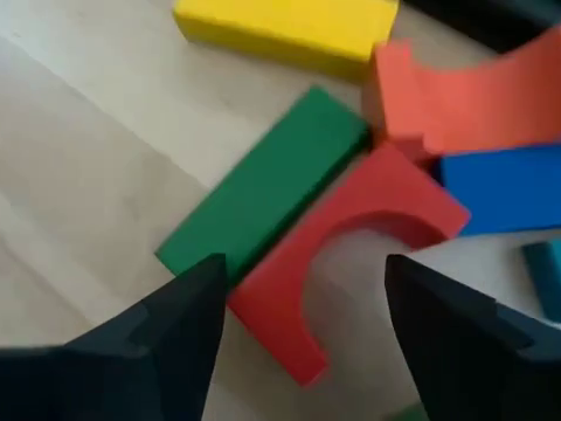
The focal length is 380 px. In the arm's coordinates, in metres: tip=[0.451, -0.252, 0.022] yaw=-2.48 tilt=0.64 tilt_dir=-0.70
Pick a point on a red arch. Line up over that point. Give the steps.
Red arch: at (293, 249)
Going straight down, the gripper lands at: (311, 278)
Offset right in the image: about -0.004 m
Offset up in the image: about 0.007 m
Image right, in the arm's axes = (cos(yaw), sin(yaw)) = (cos(-2.48), sin(-2.48)) = (-0.789, -0.614)
Image up, in the arm's axes = (-sin(yaw), cos(yaw)) = (0.614, -0.789)
Move = offset right * image right + offset up * image up = -0.004 * (-0.789, -0.614) + 0.007 * (0.614, -0.789) = (0.007, -0.003) m
New position = tip + move = (0.451, -0.252) + (0.007, -0.003) = (0.458, -0.255) m
Distance to move = sqrt(0.007^2 + (-0.003)^2) = 0.008 m
Lined up before moving (within 0.02 m)? 0.008 < 0.02, so yes
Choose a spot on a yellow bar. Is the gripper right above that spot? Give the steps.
Yellow bar: at (284, 25)
Going straight down, the gripper lands at: (311, 278)
Offset right in the image: about -0.007 m
Offset up in the image: about 0.085 m
Image right, in the arm's axes = (cos(yaw), sin(yaw)) = (cos(-2.48), sin(-2.48)) = (-0.789, -0.614)
Image up, in the arm's axes = (-sin(yaw), cos(yaw)) = (0.614, -0.789)
Move = offset right * image right + offset up * image up = -0.007 * (-0.789, -0.614) + 0.085 * (0.614, -0.789) = (0.058, -0.063) m
New position = tip + move = (0.451, -0.252) + (0.058, -0.063) = (0.509, -0.315) m
Distance to move = sqrt(0.058^2 + (-0.063)^2) = 0.086 m
Lined up (within 0.02 m)? 0.086 >= 0.02, so no
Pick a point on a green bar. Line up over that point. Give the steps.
Green bar: at (267, 199)
Going straight down, the gripper lands at: (311, 278)
Offset right in the image: about -0.013 m
Offset up in the image: about 0.024 m
Image right, in the arm's axes = (cos(yaw), sin(yaw)) = (cos(-2.48), sin(-2.48)) = (-0.789, -0.614)
Image up, in the arm's axes = (-sin(yaw), cos(yaw)) = (0.614, -0.789)
Move = offset right * image right + offset up * image up = -0.013 * (-0.789, -0.614) + 0.024 * (0.614, -0.789) = (0.025, -0.011) m
New position = tip + move = (0.451, -0.252) + (0.025, -0.011) = (0.476, -0.263) m
Distance to move = sqrt(0.025^2 + (-0.011)^2) = 0.027 m
Lined up before moving (within 0.02 m)? 0.027 >= 0.02, so no
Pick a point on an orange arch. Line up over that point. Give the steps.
Orange arch: at (494, 87)
Going straight down, the gripper lands at: (311, 278)
Offset right in the image: about 0.058 m
Offset up in the image: about 0.058 m
Image right, in the arm's axes = (cos(yaw), sin(yaw)) = (cos(-2.48), sin(-2.48)) = (-0.789, -0.614)
Image up, in the arm's axes = (-sin(yaw), cos(yaw)) = (0.614, -0.789)
Move = offset right * image right + offset up * image up = 0.058 * (-0.789, -0.614) + 0.058 * (0.614, -0.789) = (-0.010, -0.081) m
New position = tip + move = (0.451, -0.252) + (-0.010, -0.081) = (0.441, -0.333) m
Distance to move = sqrt((-0.010)^2 + (-0.081)^2) = 0.082 m
Lined up before moving (within 0.02 m)? 0.082 >= 0.02, so no
